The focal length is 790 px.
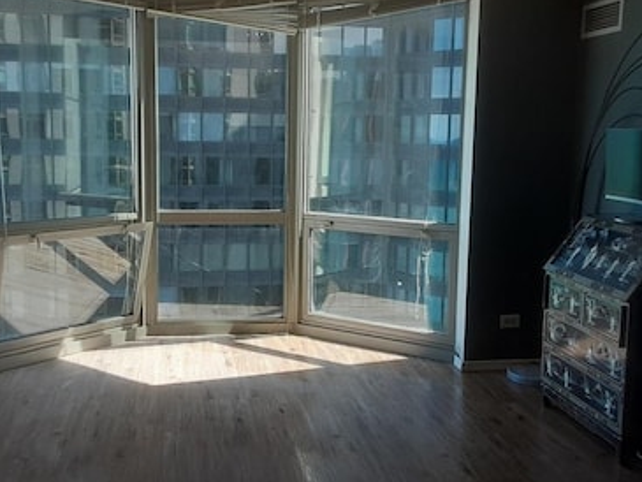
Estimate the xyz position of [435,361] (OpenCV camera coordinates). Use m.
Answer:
(0.76, 0.81, 5.28)

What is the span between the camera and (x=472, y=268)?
4985mm

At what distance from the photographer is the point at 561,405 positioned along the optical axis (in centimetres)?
425

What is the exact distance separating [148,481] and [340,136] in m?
2.99

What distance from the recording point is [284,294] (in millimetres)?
5944

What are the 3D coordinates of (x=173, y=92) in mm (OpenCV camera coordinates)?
(-1051, -1057, 5597)

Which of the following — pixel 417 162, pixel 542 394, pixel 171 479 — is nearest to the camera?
pixel 171 479

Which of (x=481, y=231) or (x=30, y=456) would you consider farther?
(x=481, y=231)

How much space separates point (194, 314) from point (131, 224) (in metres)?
0.85

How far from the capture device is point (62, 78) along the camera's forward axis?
16.4 ft

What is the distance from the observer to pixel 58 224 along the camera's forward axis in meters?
5.07

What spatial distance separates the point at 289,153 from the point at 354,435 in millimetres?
2474

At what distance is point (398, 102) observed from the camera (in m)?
5.33

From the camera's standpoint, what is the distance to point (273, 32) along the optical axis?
5.66 meters

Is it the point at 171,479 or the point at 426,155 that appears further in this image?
the point at 426,155

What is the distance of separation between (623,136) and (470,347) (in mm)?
1726

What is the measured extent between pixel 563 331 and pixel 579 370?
254 mm

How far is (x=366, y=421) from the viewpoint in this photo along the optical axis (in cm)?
417

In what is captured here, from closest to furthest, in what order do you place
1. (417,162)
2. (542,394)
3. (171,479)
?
(171,479) < (542,394) < (417,162)

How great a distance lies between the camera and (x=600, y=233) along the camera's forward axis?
414 centimetres

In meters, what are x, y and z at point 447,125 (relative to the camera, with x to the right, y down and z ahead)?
(0.83, -0.75, 5.17)

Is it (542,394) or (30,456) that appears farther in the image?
(542,394)

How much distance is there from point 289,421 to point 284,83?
2.64 m
